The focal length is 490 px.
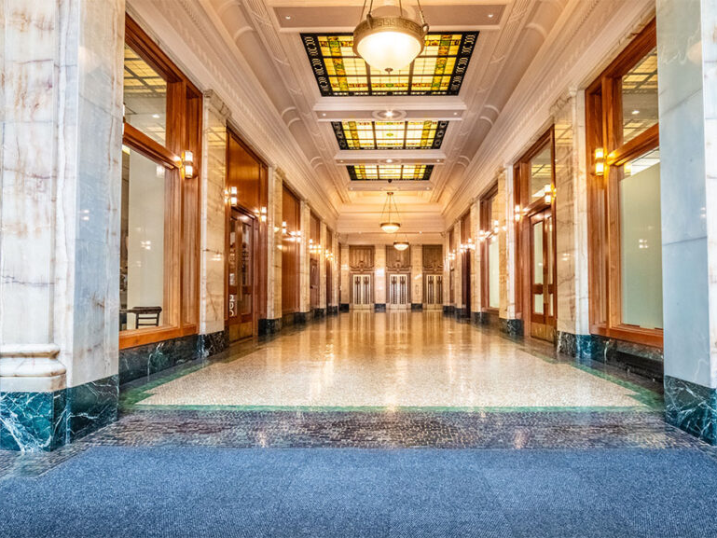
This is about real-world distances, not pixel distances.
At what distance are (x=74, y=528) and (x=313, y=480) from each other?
878 mm

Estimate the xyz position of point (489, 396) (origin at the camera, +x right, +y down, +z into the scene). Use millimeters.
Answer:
(1020, 987, 3743)

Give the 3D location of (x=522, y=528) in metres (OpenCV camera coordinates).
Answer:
(0.58, 0.91, 1.69)

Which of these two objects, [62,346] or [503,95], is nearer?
[62,346]

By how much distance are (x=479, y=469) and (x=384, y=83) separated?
756 cm

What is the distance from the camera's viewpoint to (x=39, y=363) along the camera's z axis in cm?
280

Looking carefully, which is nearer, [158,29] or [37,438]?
[37,438]

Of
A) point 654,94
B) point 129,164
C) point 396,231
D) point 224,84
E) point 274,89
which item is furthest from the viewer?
point 396,231

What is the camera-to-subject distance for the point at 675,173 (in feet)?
9.54

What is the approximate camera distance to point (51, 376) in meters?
2.77

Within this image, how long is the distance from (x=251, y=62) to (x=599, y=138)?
5093 mm

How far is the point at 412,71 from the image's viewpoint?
26.6 ft

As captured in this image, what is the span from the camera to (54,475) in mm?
2332

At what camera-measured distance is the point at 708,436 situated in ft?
8.46

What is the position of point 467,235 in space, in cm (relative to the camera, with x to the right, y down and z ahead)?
(343, -105, 1520)

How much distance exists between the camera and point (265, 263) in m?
9.80

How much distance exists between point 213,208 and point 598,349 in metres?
5.14

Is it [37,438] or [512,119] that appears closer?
[37,438]

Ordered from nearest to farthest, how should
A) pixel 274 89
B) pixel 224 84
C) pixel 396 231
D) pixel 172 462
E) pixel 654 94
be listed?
pixel 172 462 < pixel 654 94 < pixel 224 84 < pixel 274 89 < pixel 396 231

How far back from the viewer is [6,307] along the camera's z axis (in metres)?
2.84

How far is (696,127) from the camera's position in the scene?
270cm

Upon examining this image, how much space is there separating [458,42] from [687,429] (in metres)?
6.08

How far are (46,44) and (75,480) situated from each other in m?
2.35
